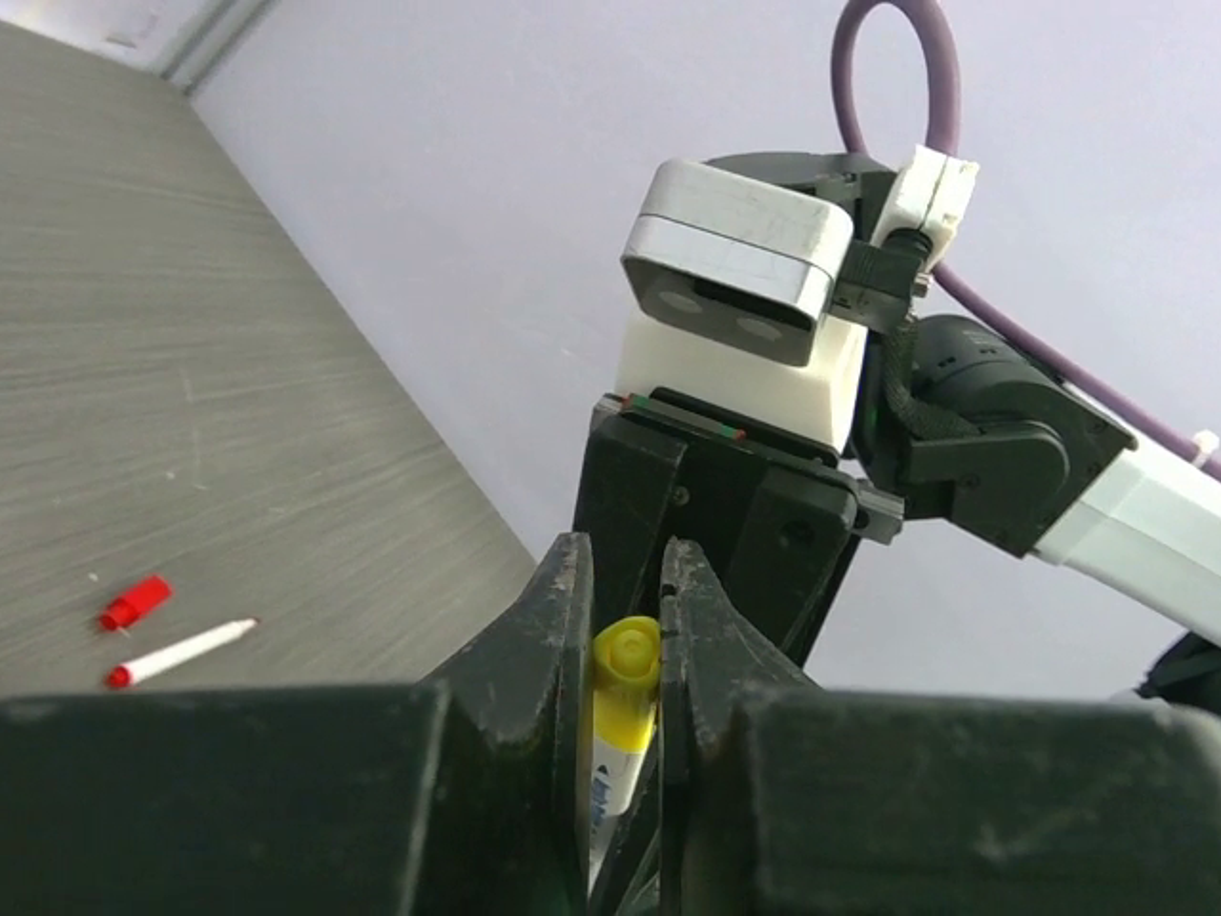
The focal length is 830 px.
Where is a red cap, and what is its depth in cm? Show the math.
Location: (145, 596)
Edge pixels: (104, 627), (165, 581)
Size in pixels = √((165 - 104)² + (627 - 581)²) = 76 px
Actual size ≈ 3.3 cm
Distance from the camera = focal length × actual size / size in pixels = 830 × 3.3 / 76 = 36.0 cm
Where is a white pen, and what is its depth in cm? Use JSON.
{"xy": [163, 659], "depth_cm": 36.3}
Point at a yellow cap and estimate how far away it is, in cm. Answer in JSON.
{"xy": [628, 640], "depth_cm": 13.0}
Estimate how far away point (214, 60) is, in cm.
73.7
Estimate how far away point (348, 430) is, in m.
0.615
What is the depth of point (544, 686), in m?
0.081
